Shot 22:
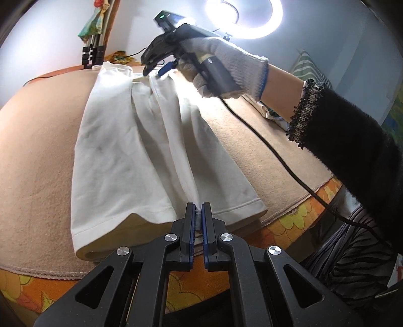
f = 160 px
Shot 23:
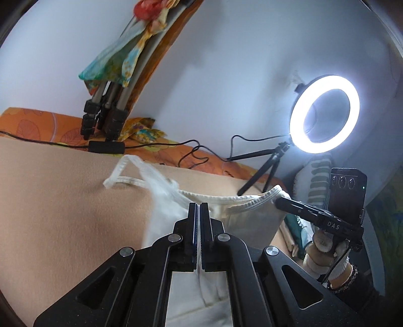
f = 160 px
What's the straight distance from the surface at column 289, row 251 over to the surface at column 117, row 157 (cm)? 53.4 cm
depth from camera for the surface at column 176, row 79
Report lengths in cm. 27.2 cm
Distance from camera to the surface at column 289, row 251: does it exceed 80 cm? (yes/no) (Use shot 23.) No
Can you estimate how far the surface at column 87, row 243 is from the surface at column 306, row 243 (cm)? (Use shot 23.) 58.5 cm
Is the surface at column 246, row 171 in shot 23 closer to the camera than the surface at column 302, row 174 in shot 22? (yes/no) No
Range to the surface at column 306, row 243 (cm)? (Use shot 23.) 38.6 cm
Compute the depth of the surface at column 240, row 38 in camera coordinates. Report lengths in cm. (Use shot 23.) 22.4 cm
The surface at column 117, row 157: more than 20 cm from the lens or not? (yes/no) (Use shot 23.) Yes
